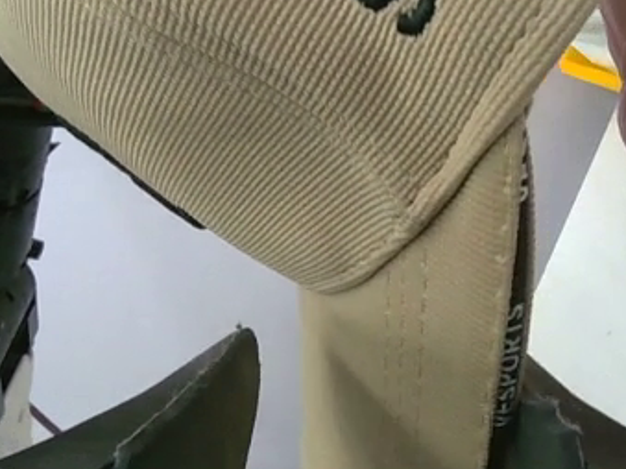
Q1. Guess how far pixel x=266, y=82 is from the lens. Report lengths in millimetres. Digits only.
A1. 97

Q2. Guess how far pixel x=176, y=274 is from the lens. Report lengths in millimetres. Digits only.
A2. 767

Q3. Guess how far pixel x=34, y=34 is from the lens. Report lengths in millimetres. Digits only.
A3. 109

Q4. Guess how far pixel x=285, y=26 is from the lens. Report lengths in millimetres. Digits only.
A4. 92

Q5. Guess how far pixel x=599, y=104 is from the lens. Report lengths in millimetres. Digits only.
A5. 705

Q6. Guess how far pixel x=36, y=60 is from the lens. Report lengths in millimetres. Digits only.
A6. 114

